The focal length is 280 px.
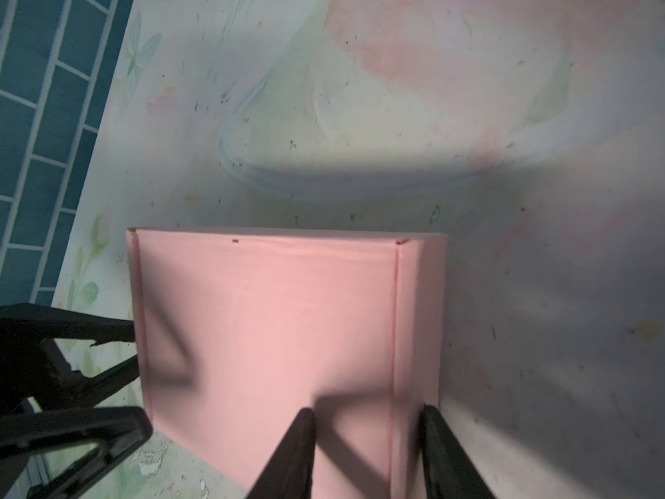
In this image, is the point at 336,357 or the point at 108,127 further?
the point at 108,127

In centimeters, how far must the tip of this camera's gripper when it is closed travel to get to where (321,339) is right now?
2.9

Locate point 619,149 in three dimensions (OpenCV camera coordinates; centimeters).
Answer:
(10.8, -3.5, 9.6)

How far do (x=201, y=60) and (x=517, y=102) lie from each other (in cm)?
29.2

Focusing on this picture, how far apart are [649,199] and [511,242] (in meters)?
0.05

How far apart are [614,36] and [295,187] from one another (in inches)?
6.60

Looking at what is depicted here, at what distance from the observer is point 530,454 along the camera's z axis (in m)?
0.10

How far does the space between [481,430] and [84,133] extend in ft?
2.05

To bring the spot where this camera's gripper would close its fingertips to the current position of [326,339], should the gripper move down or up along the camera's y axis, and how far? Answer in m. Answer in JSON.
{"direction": "up", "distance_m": 0.027}

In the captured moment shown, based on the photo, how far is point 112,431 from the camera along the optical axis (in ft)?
0.38

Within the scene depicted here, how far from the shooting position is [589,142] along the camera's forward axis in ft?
0.33

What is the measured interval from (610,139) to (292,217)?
163 mm

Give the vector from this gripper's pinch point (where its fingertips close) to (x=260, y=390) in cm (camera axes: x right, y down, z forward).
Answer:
(-3.7, -0.3, 1.9)

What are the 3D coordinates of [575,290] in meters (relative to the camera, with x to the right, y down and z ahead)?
(0.093, 0.014, 0.097)

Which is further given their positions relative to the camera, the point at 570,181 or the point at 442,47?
the point at 442,47

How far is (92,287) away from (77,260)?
0.07 meters

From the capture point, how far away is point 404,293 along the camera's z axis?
2.95 inches

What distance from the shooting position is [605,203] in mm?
95

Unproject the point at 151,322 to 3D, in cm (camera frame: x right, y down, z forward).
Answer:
(-9.1, 3.6, 15.4)

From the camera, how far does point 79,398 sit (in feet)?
0.56

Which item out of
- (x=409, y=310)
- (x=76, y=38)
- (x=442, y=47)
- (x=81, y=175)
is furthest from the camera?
(x=81, y=175)

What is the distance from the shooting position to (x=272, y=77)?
0.23m

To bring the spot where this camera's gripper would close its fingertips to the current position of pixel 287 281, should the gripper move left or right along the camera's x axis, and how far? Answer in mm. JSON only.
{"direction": "left", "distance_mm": 25}

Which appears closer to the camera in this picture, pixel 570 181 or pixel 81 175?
pixel 570 181

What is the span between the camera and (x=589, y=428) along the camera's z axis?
8.8cm

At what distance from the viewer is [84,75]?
1.538 ft

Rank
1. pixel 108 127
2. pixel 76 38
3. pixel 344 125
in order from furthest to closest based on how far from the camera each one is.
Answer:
pixel 76 38 → pixel 108 127 → pixel 344 125
